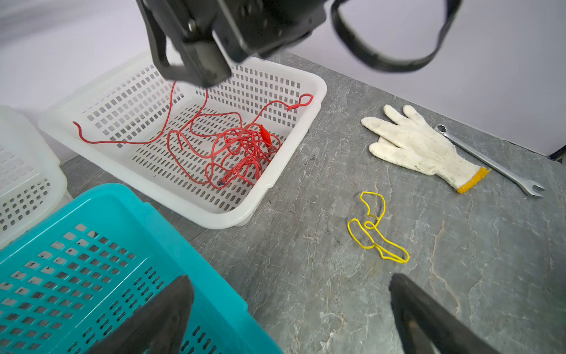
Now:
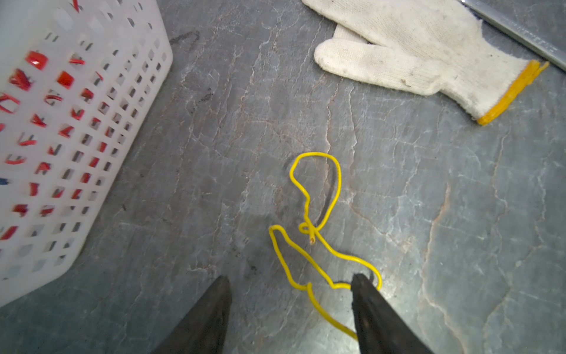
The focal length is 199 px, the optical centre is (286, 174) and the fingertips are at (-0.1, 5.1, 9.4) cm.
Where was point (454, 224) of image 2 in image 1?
[448, 239]
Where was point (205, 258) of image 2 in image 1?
[312, 232]
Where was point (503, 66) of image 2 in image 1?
[468, 167]
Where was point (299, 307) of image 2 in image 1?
[364, 265]
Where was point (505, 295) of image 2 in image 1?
[479, 279]
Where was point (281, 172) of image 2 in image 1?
[352, 198]
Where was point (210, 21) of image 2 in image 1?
[314, 125]
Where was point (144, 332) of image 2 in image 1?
[279, 263]
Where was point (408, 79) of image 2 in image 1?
[418, 166]
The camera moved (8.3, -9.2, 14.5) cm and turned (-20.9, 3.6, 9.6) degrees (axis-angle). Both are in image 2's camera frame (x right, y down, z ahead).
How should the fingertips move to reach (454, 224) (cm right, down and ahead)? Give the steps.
In image 1: (448, 239)
Lens distortion: small
Without the rotation = (448, 239) rotated by (20.9, -3.6, -9.6) degrees = (427, 139)
Parallax in y = 139 - 224 = -85 px
Pixels from centre = 139 - 174 = -35 px
Depth = (focal length * move down - pixels from centre * move ahead) / parallax = (199 * (-9.2) - (-35) * 14.5) / (-85) = (-1830.8 - (-507.5)) / (-85) = -1323.3 / (-85) = 15.6 cm
Right of the camera: about 13.2 cm
Down from the camera: about 3.7 cm
From the fingertips = (right, down, depth) - fingertips = (13.2, 3.7, 15.6) - (-0.1, 5.1, 9.4) = (13.3, -1.4, 6.2) cm
Would the fingertips close on that exact spot? no
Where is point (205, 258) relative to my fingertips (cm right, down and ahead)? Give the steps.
In image 1: (312, 232)
Lens distortion: small
Without the rotation = (312, 232) rotated by (20.9, -3.6, -9.6) degrees = (302, 154)
Parallax in y = 154 - 258 = -104 px
Pixels from centre = 154 - 174 = -20 px
Depth = (focal length * move down - pixels from centre * move ahead) / parallax = (199 * (-9.2) - (-20) * 14.5) / (-104) = (-1830.8 - (-290)) / (-104) = -1540.8 / (-104) = 14.8 cm
Right of the camera: about -6.1 cm
Down from the camera: about 5.9 cm
From the fingertips = (right, down, depth) - fingertips = (-6.1, 5.9, 14.8) - (-0.1, 5.1, 9.4) = (-6.0, 0.8, 5.4) cm
Would the fingertips close on that exact spot? no
